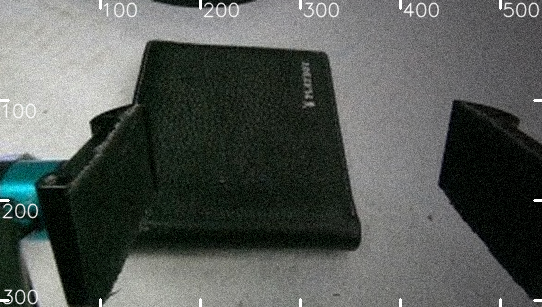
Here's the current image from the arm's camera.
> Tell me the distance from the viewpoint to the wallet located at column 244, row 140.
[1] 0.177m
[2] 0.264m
1
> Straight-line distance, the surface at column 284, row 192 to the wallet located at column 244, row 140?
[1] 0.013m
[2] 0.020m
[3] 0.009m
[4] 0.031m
4
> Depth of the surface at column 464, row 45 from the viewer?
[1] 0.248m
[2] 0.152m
1
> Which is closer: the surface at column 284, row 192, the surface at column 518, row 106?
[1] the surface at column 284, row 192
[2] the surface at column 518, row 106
1
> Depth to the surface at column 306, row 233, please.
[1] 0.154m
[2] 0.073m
1
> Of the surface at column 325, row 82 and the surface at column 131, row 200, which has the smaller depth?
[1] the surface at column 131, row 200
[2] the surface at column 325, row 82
1
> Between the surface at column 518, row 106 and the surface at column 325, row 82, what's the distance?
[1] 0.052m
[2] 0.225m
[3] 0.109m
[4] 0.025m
3
